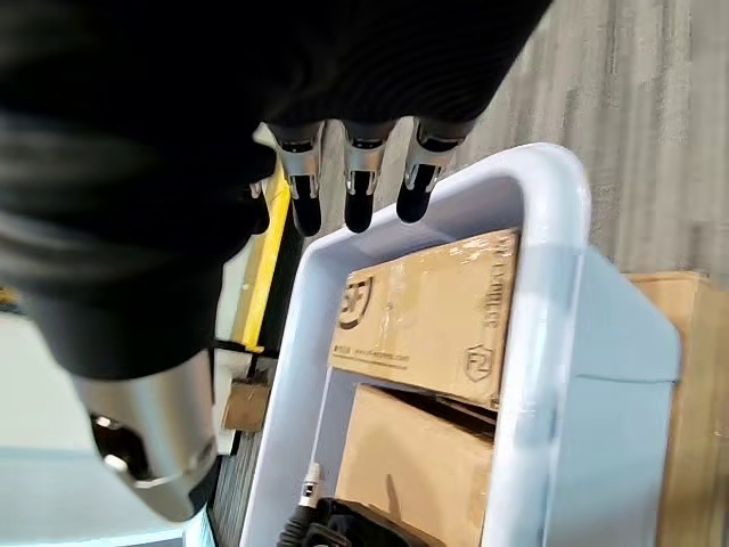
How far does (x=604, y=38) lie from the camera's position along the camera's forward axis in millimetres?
680

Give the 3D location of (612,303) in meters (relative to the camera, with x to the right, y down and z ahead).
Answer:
(0.163, 0.008, 0.221)

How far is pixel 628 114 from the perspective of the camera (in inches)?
24.79

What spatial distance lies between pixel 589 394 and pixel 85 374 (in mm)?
232

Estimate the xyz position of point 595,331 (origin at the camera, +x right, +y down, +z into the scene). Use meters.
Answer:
(0.141, 0.023, 0.204)

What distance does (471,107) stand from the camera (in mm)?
81

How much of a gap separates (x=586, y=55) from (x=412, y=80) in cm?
89.2

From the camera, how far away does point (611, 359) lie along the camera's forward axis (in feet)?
0.713

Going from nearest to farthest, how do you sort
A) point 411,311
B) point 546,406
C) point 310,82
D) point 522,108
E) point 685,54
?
point 310,82 < point 546,406 < point 411,311 < point 685,54 < point 522,108

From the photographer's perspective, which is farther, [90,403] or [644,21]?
[644,21]

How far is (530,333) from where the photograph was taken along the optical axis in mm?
187

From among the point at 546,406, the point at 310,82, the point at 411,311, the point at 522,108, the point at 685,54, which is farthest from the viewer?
the point at 522,108

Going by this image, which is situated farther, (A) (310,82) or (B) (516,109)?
(B) (516,109)

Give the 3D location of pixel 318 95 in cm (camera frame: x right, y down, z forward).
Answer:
(-0.5, -3.8, 6.9)

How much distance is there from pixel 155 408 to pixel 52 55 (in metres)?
0.057

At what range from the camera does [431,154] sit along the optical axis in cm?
12.7

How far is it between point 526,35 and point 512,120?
2.989ft

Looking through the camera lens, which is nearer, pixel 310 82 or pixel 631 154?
pixel 310 82

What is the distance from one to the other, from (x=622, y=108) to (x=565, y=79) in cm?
15.3

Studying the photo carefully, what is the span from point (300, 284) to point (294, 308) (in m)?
0.033

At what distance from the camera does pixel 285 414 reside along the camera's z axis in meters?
0.466

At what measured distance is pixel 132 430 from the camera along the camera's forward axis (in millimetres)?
71

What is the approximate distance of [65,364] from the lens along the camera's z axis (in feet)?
0.202
